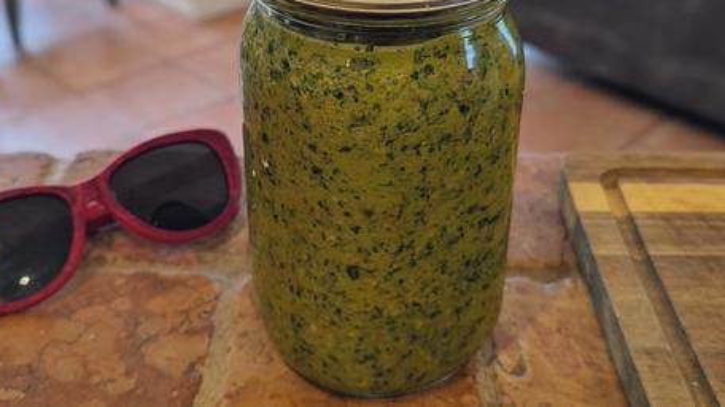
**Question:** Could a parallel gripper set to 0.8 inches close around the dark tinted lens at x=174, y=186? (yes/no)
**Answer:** no

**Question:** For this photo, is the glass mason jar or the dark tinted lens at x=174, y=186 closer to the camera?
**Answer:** the glass mason jar

